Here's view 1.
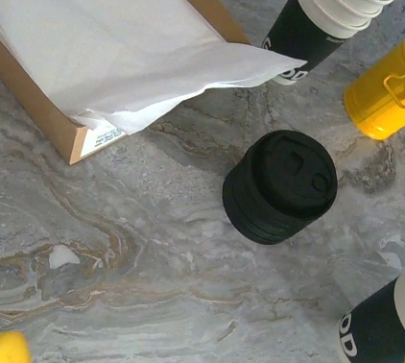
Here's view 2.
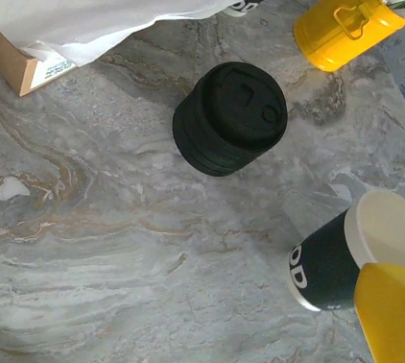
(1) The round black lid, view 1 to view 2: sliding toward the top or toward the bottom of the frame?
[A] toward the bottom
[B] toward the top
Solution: B
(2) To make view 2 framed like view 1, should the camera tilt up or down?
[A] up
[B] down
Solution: A
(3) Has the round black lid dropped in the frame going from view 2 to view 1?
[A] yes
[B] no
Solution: A
